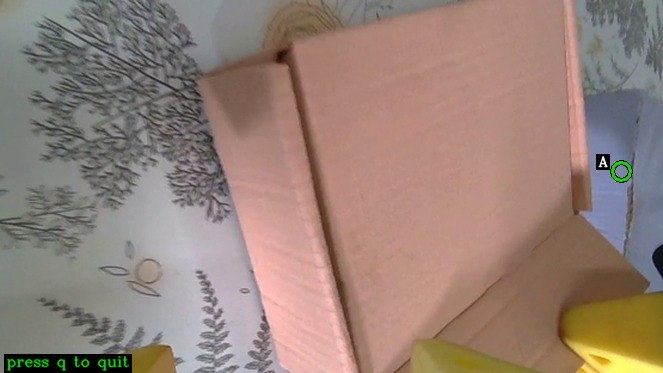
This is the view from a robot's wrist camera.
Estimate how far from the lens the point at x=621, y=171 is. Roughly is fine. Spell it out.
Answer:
ten inches
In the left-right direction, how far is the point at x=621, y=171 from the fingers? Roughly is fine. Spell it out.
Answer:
right: seven inches
